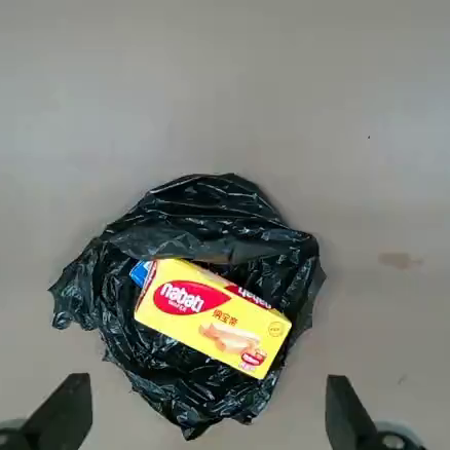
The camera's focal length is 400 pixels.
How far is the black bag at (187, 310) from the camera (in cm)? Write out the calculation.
True span: about 33.4 cm
Edge pixels: (129, 379), (274, 208)
Apparent span = sqrt((274 - 129)^2 + (379 - 208)^2) = 224 px
Depth = focal length * true span / apparent span = 400 * 33.4 / 224 = 59.6 cm
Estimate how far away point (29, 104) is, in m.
0.566
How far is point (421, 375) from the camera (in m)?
0.665
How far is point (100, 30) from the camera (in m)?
0.547
